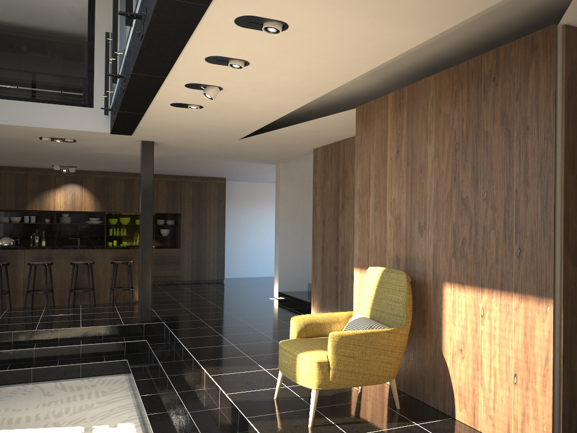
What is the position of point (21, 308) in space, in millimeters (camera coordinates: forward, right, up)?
(8440, -4516, -1441)

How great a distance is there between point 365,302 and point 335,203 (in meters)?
3.10

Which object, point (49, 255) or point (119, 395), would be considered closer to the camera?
point (119, 395)

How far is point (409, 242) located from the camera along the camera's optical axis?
171 inches

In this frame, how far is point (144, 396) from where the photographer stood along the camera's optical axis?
524cm

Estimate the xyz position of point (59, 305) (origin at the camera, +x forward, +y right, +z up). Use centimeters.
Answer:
(878, -402, -145)

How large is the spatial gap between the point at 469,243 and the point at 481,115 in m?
0.92

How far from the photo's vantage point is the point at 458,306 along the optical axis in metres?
3.76

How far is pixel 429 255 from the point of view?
13.4ft

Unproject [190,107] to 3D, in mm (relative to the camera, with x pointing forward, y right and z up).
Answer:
(5273, -1038, 1223)

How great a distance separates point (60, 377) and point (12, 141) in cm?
374

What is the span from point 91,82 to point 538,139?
229 inches

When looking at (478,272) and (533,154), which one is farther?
(478,272)

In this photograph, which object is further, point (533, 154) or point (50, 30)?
point (50, 30)

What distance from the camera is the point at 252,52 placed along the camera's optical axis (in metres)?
3.61

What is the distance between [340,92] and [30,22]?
26.9 metres

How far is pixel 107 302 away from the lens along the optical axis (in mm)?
9117

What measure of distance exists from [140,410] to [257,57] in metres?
3.77

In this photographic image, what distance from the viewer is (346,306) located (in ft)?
22.9

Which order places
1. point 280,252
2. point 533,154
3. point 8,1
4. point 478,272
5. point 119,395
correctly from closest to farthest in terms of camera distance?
point 533,154 → point 478,272 → point 119,395 → point 280,252 → point 8,1

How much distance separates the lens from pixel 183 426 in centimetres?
447

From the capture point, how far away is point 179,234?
12683 mm

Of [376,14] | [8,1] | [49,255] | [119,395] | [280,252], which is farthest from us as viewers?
[8,1]
